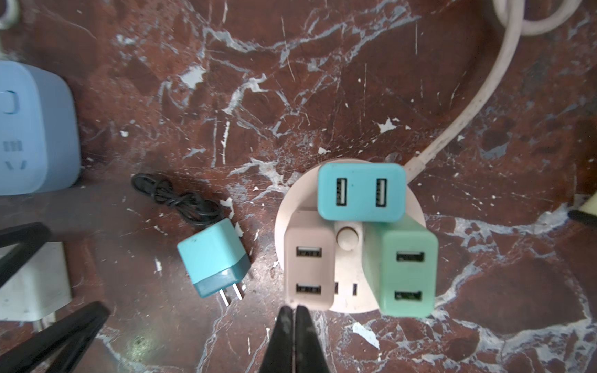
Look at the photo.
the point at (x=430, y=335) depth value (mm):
191
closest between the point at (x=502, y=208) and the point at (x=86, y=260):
point at (x=502, y=208)
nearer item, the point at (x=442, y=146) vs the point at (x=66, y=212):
point at (x=442, y=146)
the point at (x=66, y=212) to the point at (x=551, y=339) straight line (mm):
420
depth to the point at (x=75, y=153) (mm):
197
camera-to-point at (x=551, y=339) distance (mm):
182
